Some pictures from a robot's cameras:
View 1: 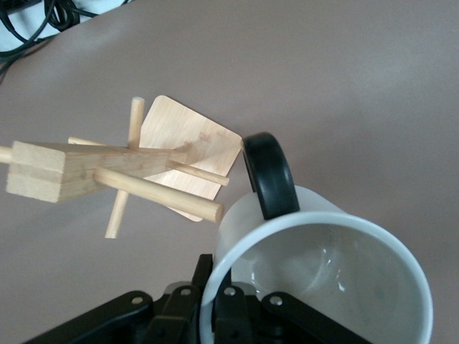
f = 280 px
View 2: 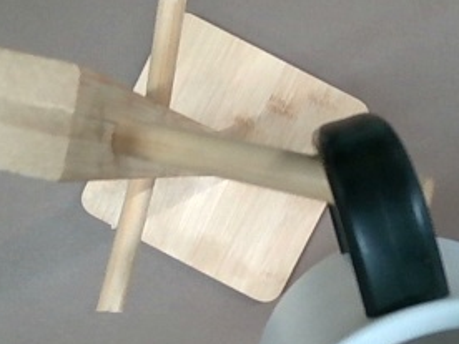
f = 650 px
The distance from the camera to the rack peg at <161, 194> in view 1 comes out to 14.7 centimeters.
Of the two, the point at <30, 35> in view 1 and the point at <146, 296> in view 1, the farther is the point at <30, 35> in view 1.
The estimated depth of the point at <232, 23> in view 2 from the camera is 47.6 centimeters.
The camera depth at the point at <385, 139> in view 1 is 45.8 centimeters.
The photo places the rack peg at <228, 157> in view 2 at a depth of 16.4 centimeters.
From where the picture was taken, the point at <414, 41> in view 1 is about 44.5 centimeters away.
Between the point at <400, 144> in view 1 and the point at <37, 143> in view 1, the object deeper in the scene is the point at <400, 144> in view 1.
